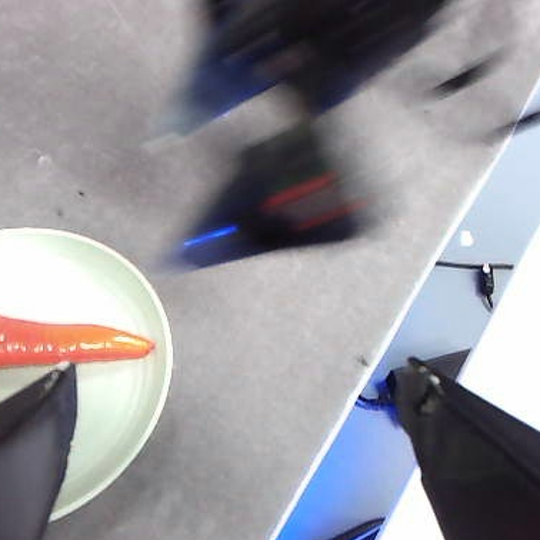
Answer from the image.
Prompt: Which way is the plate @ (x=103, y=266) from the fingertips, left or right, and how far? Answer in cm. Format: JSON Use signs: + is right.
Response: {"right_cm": -9.3}

